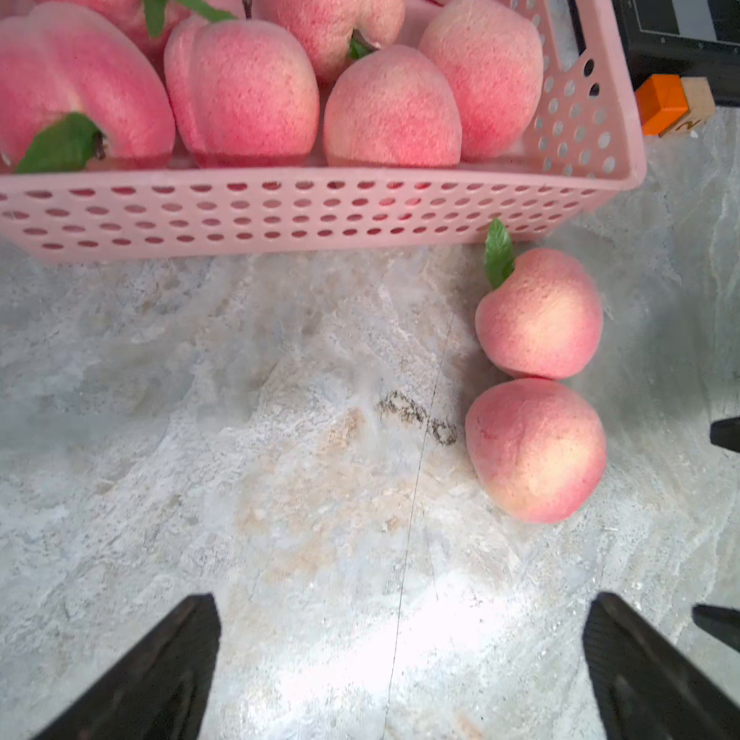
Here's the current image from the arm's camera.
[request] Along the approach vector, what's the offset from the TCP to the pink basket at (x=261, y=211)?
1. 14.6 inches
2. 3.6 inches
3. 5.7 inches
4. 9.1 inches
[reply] 3
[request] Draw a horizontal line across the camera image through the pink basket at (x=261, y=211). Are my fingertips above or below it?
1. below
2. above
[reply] 1
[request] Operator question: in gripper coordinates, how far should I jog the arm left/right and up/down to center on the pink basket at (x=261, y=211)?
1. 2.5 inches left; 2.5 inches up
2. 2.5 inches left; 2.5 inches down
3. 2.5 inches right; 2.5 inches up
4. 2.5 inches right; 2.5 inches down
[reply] 1
